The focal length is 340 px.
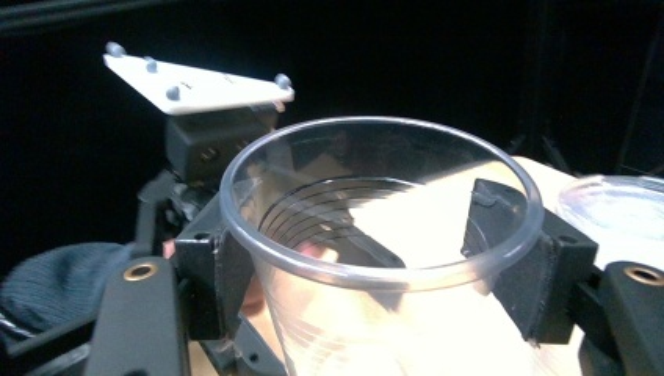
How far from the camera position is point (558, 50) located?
1.213m

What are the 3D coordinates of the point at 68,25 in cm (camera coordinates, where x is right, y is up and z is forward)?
(-53.8, 33.1, 69.1)

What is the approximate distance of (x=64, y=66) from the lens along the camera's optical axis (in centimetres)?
71.2

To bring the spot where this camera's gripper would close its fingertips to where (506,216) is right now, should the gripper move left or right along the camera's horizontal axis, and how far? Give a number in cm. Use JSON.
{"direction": "right", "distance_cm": 3.6}

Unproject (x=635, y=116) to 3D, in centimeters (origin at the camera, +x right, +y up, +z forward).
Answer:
(100.7, 23.5, 112.2)

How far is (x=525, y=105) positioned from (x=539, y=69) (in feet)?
0.447

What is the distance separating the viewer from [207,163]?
0.176m

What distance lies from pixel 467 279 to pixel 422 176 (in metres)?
0.070

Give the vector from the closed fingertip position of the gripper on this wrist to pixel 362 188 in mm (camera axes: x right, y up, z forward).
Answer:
(4, 6, 31)

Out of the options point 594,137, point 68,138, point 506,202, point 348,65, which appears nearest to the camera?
point 506,202

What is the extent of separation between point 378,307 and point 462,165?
6.1 cm

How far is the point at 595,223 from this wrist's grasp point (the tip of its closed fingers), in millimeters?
88

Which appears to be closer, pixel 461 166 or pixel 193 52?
pixel 461 166

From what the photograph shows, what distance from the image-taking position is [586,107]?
48.09 inches

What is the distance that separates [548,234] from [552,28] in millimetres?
1423

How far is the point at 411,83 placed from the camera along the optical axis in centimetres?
107.9

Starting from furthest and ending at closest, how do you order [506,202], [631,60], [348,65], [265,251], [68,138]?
[631,60] → [348,65] → [68,138] → [506,202] → [265,251]

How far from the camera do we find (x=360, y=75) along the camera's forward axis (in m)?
0.997

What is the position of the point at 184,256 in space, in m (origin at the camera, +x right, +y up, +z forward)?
(-0.031, -0.014, 0.071)

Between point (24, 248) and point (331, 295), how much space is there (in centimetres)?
103.3

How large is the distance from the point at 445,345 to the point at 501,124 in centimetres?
141.9

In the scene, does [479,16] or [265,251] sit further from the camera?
[479,16]

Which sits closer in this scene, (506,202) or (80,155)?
(506,202)

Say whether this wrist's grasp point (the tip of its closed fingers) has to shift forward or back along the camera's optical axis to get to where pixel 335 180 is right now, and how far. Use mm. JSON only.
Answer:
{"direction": "forward", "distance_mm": 24}

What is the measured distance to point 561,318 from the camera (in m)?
0.073

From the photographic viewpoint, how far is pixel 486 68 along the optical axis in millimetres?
1187

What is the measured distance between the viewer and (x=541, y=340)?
0.244 feet
